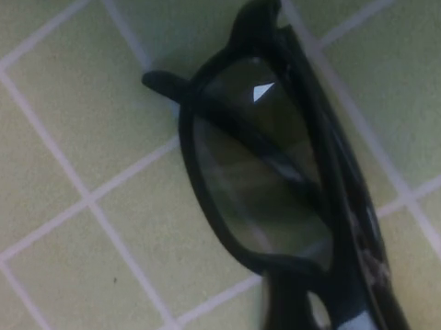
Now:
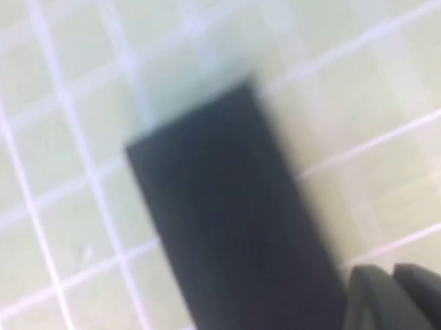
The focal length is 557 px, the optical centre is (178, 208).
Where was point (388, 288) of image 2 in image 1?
on the gripper
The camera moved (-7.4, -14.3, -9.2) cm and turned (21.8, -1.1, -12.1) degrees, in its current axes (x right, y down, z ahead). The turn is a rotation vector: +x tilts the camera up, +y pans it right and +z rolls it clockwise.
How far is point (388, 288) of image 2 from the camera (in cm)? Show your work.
Match in image 1: it moves with the camera, so can't triangulate
Depth by eye ~ 10.4 cm
